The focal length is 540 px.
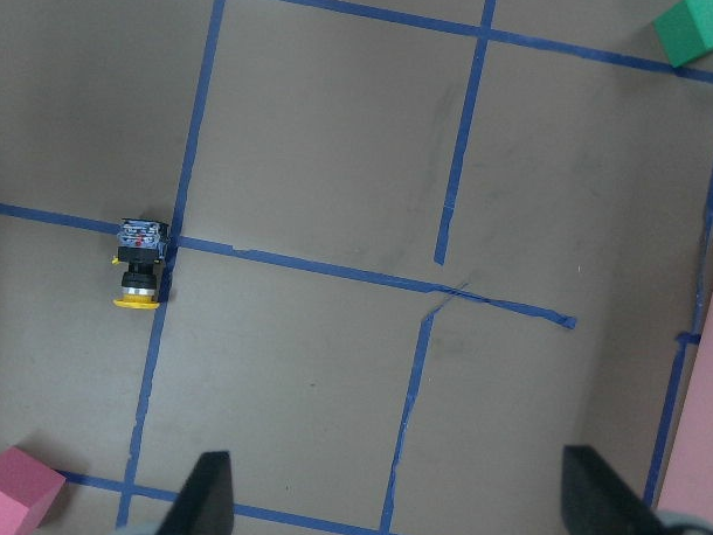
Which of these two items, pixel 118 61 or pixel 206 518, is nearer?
pixel 206 518

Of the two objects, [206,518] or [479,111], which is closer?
[206,518]

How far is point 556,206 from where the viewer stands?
499mm

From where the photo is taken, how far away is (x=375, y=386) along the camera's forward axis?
50.5 centimetres

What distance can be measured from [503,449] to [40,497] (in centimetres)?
41.5

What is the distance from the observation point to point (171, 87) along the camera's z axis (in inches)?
19.40

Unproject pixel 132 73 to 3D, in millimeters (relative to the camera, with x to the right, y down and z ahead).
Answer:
(-204, -178, 492)

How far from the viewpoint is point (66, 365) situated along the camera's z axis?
50.2cm

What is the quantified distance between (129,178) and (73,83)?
100 mm

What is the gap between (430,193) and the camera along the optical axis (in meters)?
0.498

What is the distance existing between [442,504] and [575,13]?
0.468m

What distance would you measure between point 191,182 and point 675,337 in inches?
18.49

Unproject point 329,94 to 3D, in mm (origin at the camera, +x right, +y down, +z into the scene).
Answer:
(-25, -158, 494)

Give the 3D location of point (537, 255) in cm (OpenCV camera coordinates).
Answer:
(16.6, -1.1, 50.1)

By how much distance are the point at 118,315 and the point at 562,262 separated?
413 millimetres

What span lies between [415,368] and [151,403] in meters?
0.248

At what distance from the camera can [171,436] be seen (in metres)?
0.505

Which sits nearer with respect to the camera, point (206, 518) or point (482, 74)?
point (206, 518)

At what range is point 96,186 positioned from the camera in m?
0.496

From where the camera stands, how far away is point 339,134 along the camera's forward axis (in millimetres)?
495

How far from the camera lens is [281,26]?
49.1 cm
